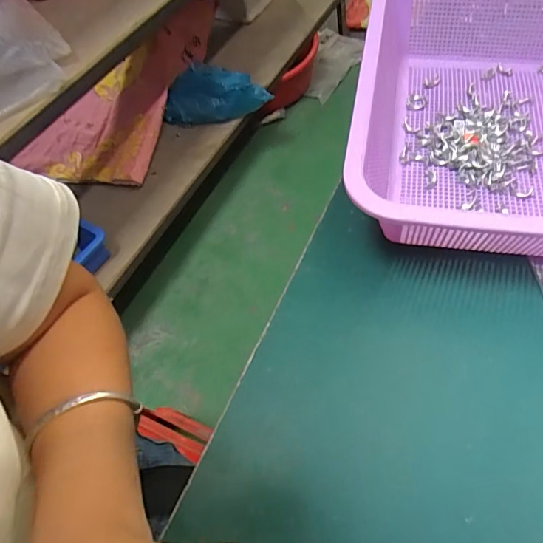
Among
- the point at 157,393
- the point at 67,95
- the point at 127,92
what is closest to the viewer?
the point at 67,95

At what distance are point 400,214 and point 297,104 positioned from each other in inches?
49.32

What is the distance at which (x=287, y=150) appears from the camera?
135.5 cm

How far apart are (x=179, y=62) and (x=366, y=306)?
1.231 m

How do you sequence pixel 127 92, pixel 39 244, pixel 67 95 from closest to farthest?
pixel 39 244 < pixel 67 95 < pixel 127 92

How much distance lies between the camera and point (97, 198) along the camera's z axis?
3.632ft

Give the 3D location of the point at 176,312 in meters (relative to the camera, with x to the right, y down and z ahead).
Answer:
(-0.233, 0.097, 1.168)

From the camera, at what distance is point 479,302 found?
12.11 inches

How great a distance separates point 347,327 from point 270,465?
0.099 m

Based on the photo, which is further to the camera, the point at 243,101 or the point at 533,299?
the point at 243,101

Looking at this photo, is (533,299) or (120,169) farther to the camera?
(120,169)

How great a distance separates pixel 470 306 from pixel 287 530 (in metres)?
0.184

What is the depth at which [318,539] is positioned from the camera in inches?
10.21

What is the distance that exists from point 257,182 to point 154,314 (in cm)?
46.9

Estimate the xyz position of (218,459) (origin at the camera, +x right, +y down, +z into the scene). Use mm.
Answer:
(-30, 112, 286)

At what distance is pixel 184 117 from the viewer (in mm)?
1191

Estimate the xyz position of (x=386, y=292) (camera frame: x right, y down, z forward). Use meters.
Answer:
(0.085, 0.015, 0.319)

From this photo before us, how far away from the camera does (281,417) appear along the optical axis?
0.955ft

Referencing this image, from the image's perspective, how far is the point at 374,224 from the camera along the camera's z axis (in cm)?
34.6

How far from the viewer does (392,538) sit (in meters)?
0.253

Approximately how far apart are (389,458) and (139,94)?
115.8 centimetres

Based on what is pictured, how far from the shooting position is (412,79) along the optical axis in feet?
1.393

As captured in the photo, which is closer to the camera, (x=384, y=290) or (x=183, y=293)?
(x=384, y=290)
